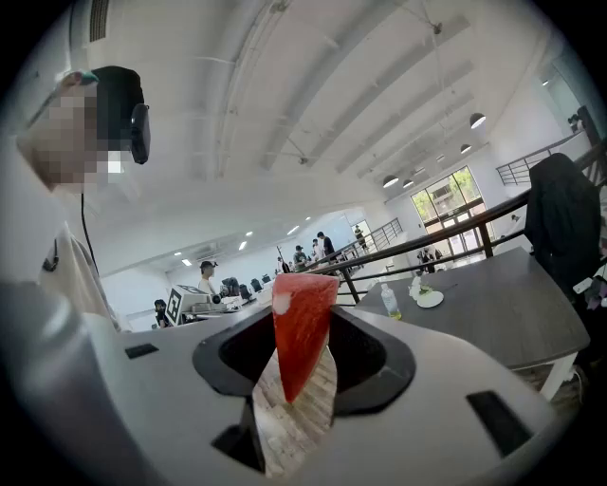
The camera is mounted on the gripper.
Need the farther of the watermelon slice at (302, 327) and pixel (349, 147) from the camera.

pixel (349, 147)

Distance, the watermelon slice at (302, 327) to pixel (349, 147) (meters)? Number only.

4.85

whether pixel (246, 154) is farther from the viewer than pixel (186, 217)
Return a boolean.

true

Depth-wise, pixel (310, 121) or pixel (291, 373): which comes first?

pixel (291, 373)

